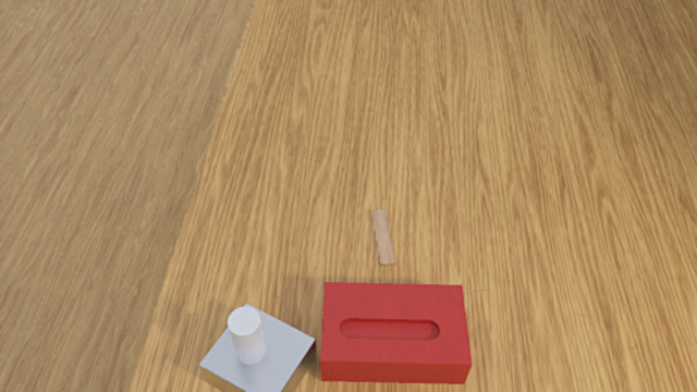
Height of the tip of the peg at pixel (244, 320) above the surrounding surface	1.7 inches
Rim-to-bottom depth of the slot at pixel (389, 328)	0.2 inches
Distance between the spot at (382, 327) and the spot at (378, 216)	5.2 inches
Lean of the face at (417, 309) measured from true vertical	90 degrees
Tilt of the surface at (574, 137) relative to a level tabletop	0 degrees
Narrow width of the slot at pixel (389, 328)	0.7 inches
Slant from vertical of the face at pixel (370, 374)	0 degrees
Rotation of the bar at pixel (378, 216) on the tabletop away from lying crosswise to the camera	83 degrees
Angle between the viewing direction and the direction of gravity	41 degrees
